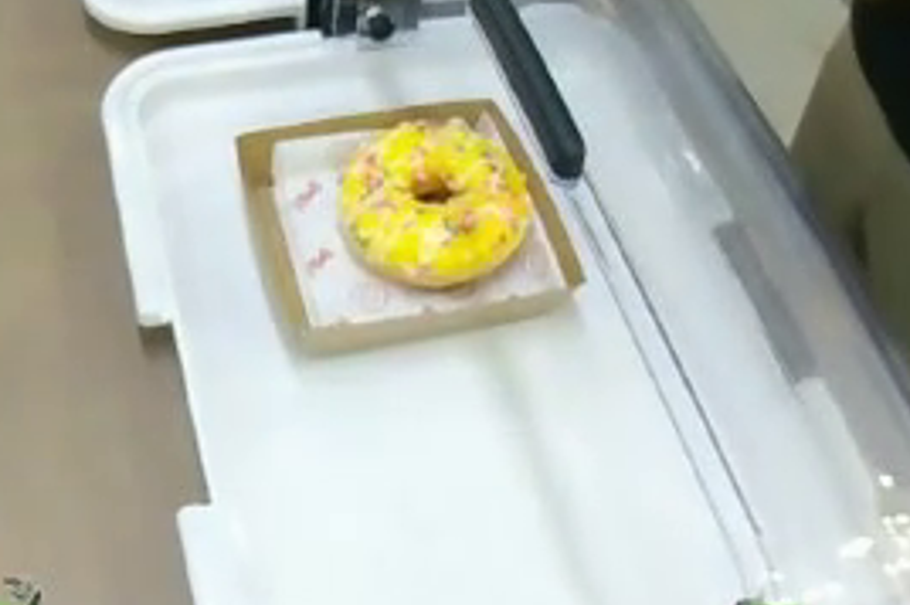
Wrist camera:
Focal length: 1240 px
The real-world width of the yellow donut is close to 0.093 metres.
